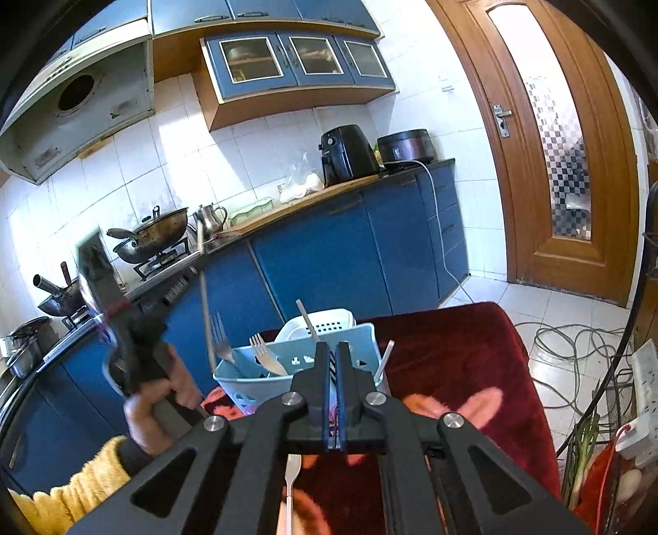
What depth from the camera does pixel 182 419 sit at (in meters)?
0.170

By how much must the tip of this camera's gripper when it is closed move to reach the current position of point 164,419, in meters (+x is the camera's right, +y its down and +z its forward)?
(-0.138, 0.074, 0.024)

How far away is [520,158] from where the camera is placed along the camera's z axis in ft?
2.953

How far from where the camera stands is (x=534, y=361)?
77.6cm

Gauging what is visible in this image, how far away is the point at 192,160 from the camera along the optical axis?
97.5cm

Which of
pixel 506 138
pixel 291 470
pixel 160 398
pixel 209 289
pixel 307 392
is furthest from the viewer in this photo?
pixel 506 138

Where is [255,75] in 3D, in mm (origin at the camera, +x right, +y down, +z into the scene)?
(-318, -894, 762)

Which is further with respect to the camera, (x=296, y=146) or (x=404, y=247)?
(x=296, y=146)

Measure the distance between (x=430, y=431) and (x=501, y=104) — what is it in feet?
4.844

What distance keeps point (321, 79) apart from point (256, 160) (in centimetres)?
54.7

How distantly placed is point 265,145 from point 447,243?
1.144 meters

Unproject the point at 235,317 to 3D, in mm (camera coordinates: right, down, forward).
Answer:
(-289, 99, 735)

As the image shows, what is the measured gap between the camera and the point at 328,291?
915 mm

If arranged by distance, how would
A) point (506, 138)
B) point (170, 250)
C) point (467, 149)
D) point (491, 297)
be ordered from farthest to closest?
point (491, 297)
point (467, 149)
point (506, 138)
point (170, 250)

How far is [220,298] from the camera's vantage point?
69.8 centimetres

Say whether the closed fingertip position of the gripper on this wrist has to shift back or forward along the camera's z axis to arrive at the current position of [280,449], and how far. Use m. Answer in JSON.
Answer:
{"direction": "back", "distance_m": 0.068}

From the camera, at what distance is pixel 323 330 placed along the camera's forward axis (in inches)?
17.38

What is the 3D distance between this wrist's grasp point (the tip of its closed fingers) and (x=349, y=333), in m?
0.146

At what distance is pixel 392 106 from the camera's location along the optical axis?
1.317 metres

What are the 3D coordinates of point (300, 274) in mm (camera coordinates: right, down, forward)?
(-99, -37, 837)

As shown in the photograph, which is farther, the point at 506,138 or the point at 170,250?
the point at 506,138

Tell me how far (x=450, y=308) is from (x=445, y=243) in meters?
0.990

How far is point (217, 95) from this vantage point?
0.720 m

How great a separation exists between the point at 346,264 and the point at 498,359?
691 millimetres

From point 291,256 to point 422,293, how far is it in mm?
762

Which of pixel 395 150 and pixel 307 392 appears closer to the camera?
pixel 307 392

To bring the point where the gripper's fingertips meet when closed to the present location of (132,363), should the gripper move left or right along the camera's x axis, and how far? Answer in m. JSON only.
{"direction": "left", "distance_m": 0.150}
